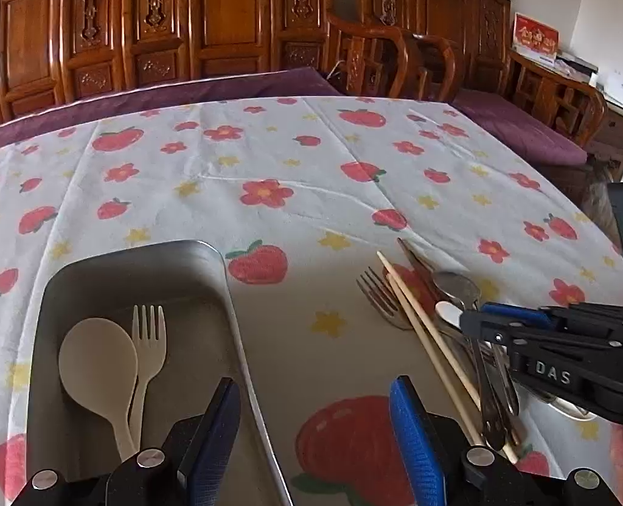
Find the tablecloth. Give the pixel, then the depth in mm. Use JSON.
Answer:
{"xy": [257, 152], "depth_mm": 450}

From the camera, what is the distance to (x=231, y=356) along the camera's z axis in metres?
0.231

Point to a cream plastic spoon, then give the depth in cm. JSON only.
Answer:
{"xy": [98, 365], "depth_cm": 19.4}

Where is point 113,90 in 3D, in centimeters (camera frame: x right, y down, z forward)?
(-64.6, -55.2, 102.7)

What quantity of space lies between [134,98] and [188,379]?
100.7 cm

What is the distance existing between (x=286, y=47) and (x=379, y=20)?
360mm

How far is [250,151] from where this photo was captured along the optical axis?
454mm

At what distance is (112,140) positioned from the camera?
47.5 centimetres

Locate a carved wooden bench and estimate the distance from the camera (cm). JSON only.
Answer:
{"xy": [226, 0], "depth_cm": 99.6}

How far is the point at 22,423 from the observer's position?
17.3 centimetres

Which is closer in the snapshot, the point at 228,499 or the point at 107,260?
the point at 228,499

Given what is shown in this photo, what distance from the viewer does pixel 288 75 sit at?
3.632 feet

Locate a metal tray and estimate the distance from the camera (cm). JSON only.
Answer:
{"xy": [135, 251], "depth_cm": 22.7}

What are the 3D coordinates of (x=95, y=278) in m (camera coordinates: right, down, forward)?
(-0.144, 0.014, 0.220)

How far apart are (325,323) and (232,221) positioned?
13.9 cm

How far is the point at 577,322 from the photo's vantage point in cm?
19.1

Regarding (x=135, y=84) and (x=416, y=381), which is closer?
(x=416, y=381)

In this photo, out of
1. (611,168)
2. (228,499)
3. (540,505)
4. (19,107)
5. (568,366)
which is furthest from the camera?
(611,168)

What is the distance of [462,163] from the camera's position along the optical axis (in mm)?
494

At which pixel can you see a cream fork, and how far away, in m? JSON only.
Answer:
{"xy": [148, 341], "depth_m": 0.224}

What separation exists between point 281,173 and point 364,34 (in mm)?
687

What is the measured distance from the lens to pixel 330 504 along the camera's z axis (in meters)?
0.167
